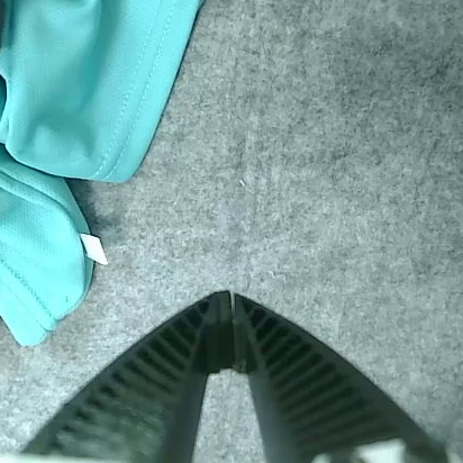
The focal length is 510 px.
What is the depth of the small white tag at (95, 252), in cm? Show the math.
Real size ~ 1.4 cm
Endpoints: (89, 235), (99, 263)
Size in pixels = sqrt((99 - 89)**2 + (263 - 235)**2) = 30 px
Distance = focal length * real size / size in pixels = 510 * 1.4 / 30 = 23.8 cm
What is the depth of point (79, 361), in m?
0.25
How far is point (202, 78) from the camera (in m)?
0.22
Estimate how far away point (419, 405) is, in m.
0.24
